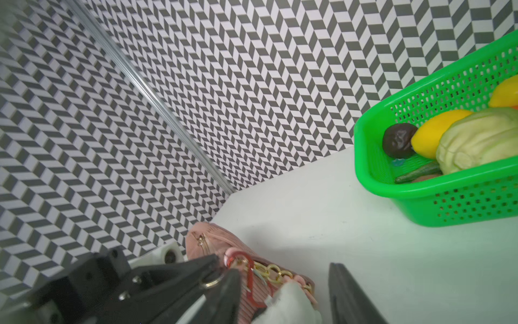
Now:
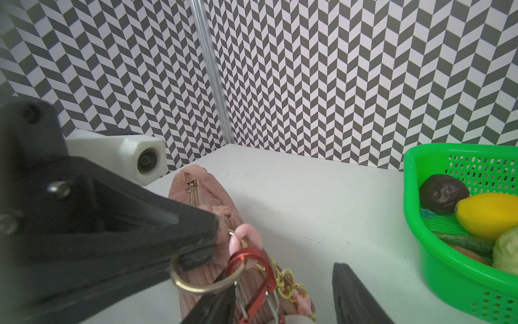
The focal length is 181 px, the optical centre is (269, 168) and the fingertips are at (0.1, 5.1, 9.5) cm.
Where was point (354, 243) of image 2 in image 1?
[349, 220]
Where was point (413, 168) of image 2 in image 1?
[361, 137]
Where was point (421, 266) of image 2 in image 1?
[402, 208]
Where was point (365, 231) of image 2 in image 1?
[355, 205]
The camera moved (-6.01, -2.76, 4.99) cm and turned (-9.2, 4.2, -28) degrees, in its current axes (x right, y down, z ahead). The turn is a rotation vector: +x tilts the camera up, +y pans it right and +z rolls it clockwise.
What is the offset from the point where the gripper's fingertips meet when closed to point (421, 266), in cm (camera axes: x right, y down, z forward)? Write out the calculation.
In image 1: (402, 208)
Lens distortion: small
With the camera's turn undone = (402, 208) rotated by (9.2, -4.2, 28) degrees = (353, 228)
Shift in x = 353 − 421 = -68 px
Pixels from centre = 353 − 269 = 84 px
Depth = (focal length × move right − pixels from centre × move ahead) ÷ shift = (181 × (-6.01) − 84 × 4.99) ÷ (-68) = (-1087.81 − 419.16) ÷ (-68) = -1506.97 ÷ (-68) = 22.2 cm
Right of the camera ≈ 18.6 cm
Down from the camera ≈ 11.2 cm
Offset = (right, down, depth) − fingertips = (18.6, 11.2, 22.2) − (0.1, 5.1, 9.5) = (18.5, 6.1, 12.7) cm
Would closing now pinch that exact spot? no
